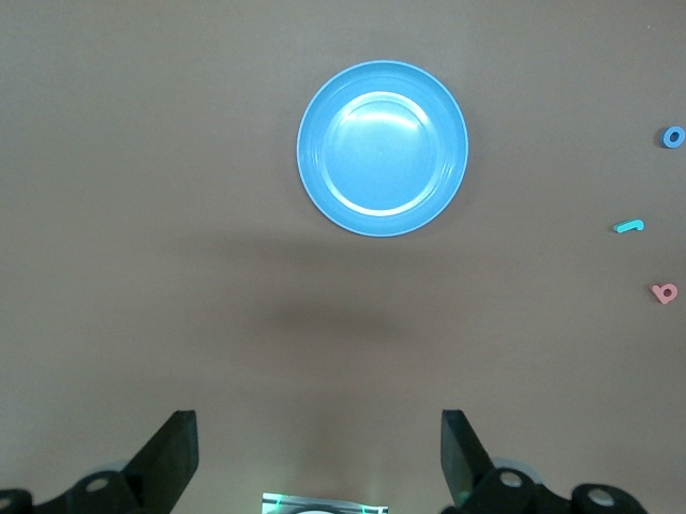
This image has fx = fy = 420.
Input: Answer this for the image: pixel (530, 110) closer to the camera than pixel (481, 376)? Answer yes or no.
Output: yes
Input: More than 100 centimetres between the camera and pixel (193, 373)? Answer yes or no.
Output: no
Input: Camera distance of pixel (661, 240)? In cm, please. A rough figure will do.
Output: 52 centimetres
